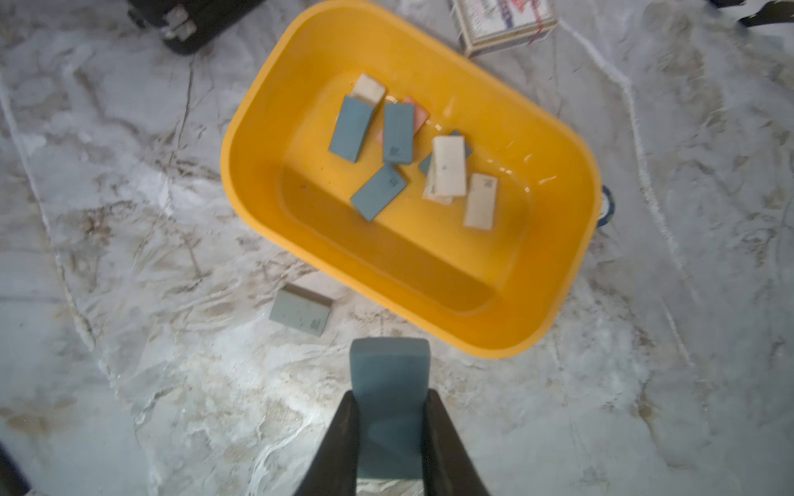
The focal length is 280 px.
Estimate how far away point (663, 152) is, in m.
0.275
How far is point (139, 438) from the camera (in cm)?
22.0
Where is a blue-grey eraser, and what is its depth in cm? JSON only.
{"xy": [398, 112], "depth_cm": 22.5}
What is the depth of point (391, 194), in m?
0.232
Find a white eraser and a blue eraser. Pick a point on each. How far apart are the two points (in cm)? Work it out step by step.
White eraser: at (481, 200), depth ≈ 24.0 cm
Blue eraser: at (354, 118), depth ≈ 22.2 cm
Difference across the image ≈ 12.2 cm
Depth difference = 24.0 - 22.2 = 1.8 cm
Straight-line distance = sqrt(difference across the image^2 + depth difference^2) = sqrt(12.2^2 + 1.8^2) = 12.3 cm
